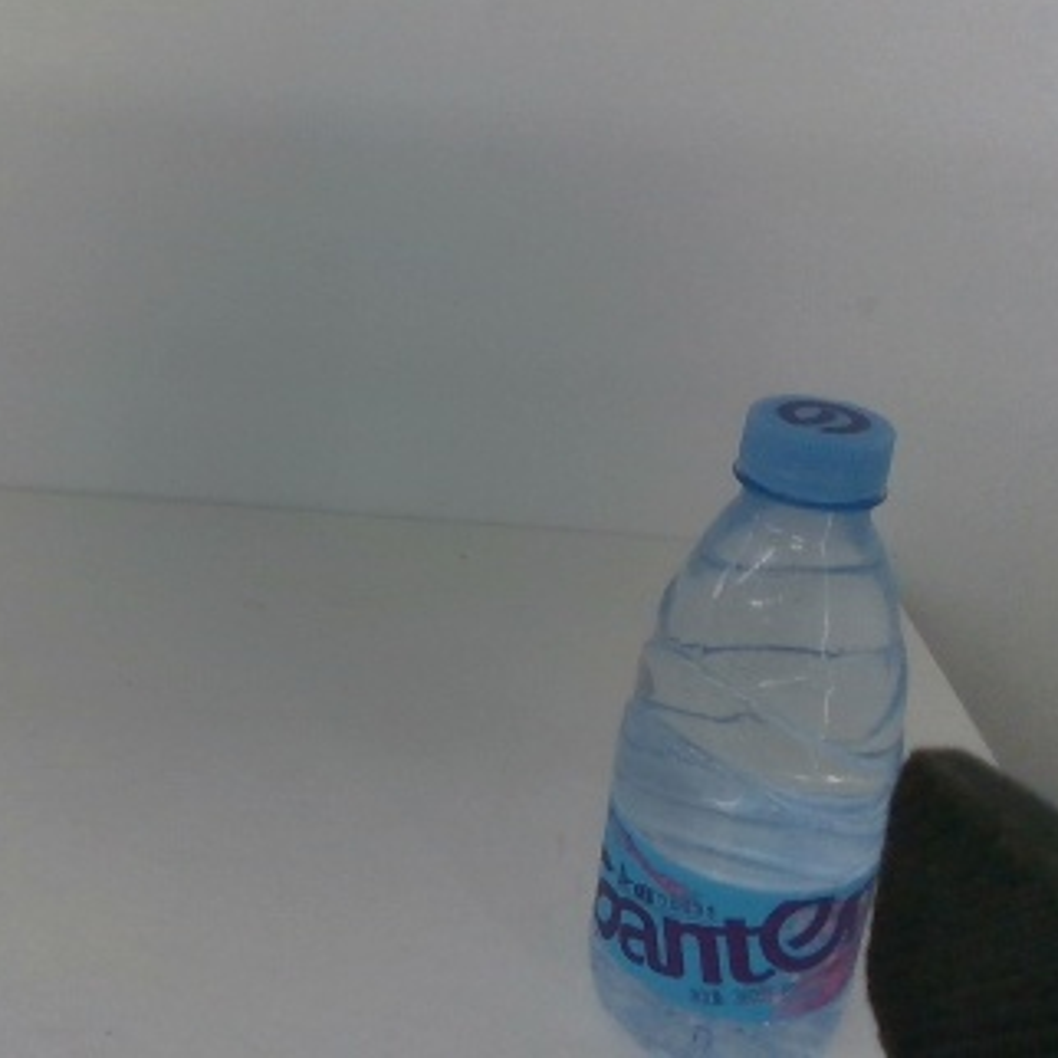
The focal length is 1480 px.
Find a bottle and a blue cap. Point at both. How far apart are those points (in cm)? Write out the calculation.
Bottle: at (760, 731), depth ~ 32.9 cm
Blue cap: at (819, 445), depth ~ 31.2 cm
Offset across the image ~ 6.3 cm
Depth offset = 32.9 - 31.2 = 1.7 cm
Total distance = sqrt(offset across the image**2 + depth offset**2) = sqrt(6.3**2 + 1.7**2) = 6.5 cm
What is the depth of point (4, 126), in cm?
59.8
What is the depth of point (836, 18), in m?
0.565
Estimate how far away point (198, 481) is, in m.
0.657
